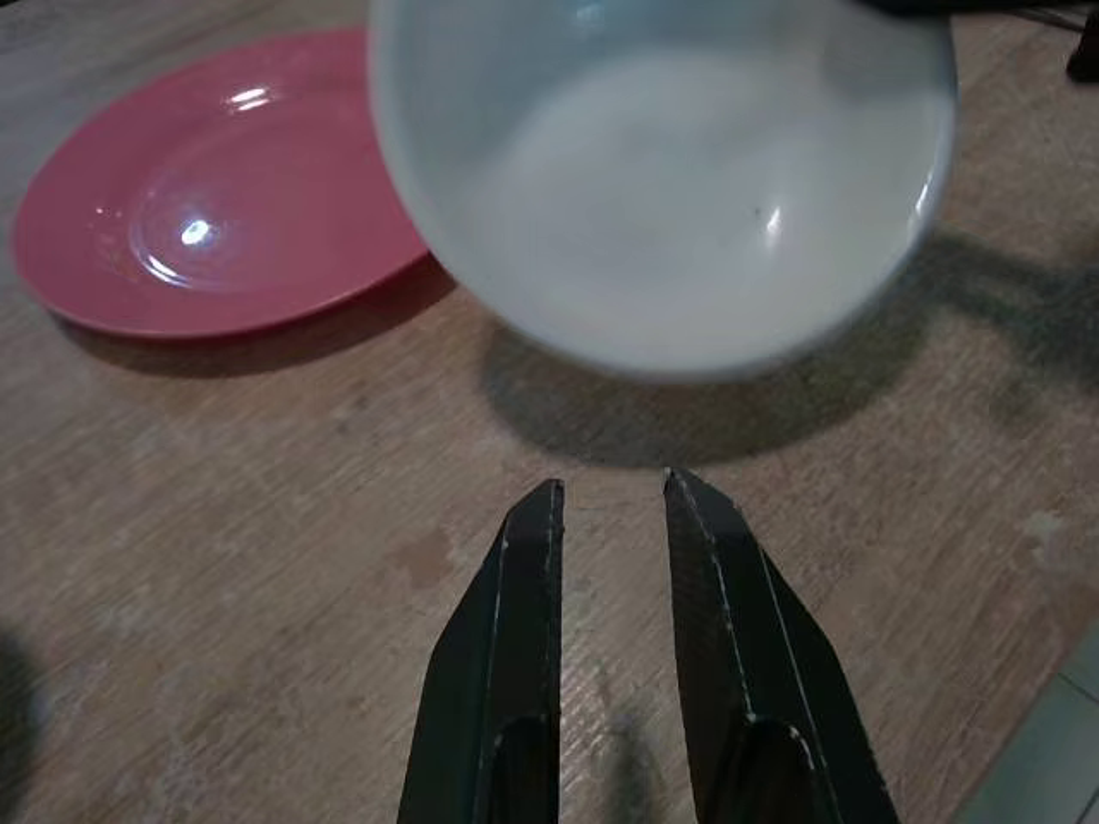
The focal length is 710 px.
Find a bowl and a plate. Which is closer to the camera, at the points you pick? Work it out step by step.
Bowl: at (677, 187), depth ≈ 20.3 cm
Plate: at (224, 205), depth ≈ 31.0 cm
Depths: 20.3 < 31.0
Answer: bowl
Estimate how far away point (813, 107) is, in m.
0.197
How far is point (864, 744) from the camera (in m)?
0.064
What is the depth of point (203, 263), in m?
0.285
